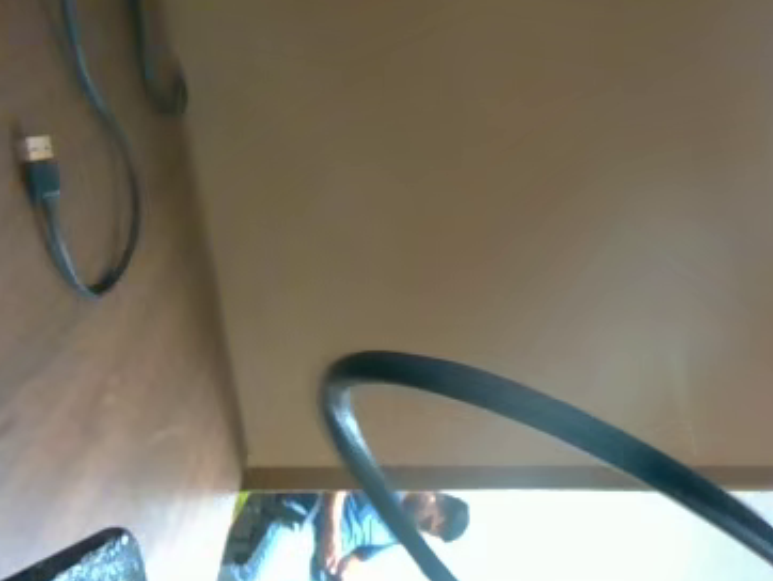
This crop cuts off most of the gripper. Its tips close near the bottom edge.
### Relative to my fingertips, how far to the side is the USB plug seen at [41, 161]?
0.236 metres left.

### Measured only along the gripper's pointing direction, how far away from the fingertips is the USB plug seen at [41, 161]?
0.293 metres.

